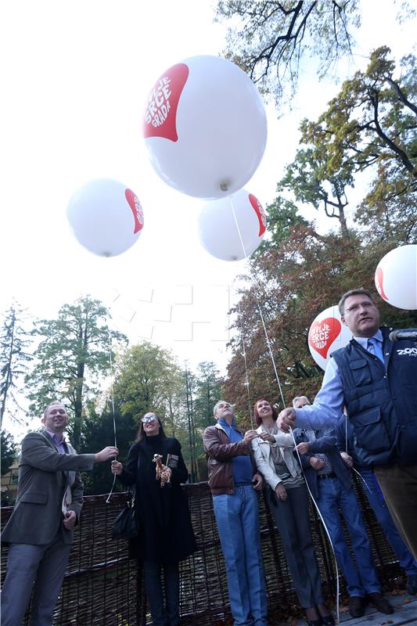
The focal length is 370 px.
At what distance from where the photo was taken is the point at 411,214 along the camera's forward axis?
10.2m

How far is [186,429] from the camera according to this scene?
816 inches

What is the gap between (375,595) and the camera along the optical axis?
8.53 feet

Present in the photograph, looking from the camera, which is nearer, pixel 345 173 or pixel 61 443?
pixel 61 443

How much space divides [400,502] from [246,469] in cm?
157

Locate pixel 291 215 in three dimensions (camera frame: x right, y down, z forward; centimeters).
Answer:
(360, -423, 1603)

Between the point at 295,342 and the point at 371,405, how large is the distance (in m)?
9.14

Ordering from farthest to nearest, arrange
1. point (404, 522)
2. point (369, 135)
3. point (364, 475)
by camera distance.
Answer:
point (369, 135) → point (364, 475) → point (404, 522)

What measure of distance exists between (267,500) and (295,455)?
0.41m

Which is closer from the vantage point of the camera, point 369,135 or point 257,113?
point 257,113

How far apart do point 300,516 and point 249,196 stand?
301 cm

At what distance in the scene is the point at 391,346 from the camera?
1.58 metres

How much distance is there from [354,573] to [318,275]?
8237 millimetres

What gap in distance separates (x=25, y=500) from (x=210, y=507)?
1415mm

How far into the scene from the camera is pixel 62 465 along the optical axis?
241cm

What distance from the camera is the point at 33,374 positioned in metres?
18.3

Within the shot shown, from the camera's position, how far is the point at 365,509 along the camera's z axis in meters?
3.36

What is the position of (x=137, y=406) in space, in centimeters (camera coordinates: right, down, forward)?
(-352, 462, 1827)

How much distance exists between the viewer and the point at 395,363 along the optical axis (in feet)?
5.03

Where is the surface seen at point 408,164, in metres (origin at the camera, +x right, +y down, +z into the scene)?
(4.83, -3.57, 8.90)

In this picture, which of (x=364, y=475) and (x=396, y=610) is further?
(x=364, y=475)

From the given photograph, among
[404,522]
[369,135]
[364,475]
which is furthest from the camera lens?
[369,135]

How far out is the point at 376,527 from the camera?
335 cm
